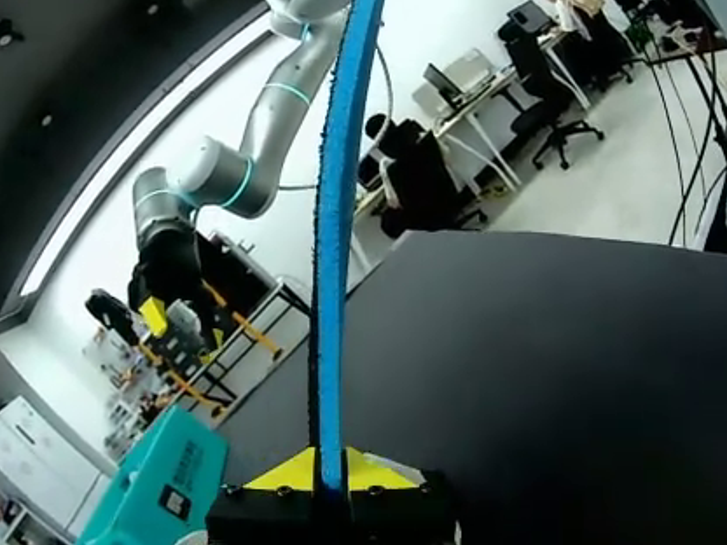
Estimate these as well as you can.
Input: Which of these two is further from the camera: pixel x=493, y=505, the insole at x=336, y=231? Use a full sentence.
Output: From the camera's viewpoint, the farther of pixel x=493, y=505 and the insole at x=336, y=231 is pixel x=493, y=505.
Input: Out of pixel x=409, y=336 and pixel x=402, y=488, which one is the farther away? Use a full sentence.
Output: Between pixel x=409, y=336 and pixel x=402, y=488, the more distant from the lens is pixel x=409, y=336.
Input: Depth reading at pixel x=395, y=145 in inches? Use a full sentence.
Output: From the look of it, pixel x=395, y=145 is 86.3 inches from the camera.
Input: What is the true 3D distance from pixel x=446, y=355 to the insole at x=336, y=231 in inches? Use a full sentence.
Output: The distance of pixel x=446, y=355 from the insole at x=336, y=231 is about 15.1 inches.
